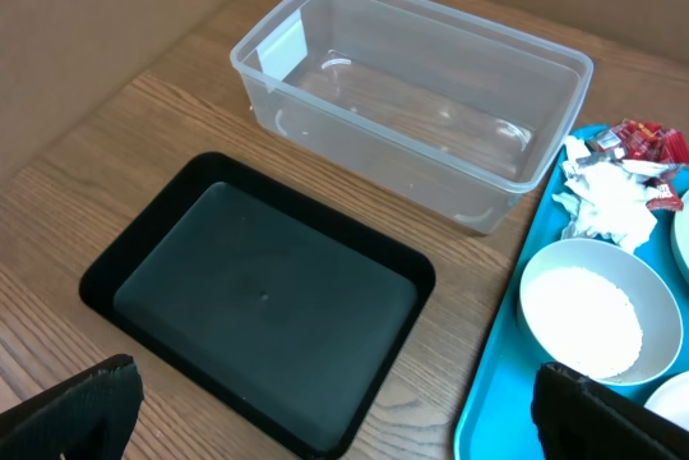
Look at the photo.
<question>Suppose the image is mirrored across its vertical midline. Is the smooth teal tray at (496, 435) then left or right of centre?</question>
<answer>Left.</answer>
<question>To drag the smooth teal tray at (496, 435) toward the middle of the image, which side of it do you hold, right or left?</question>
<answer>Left.</answer>
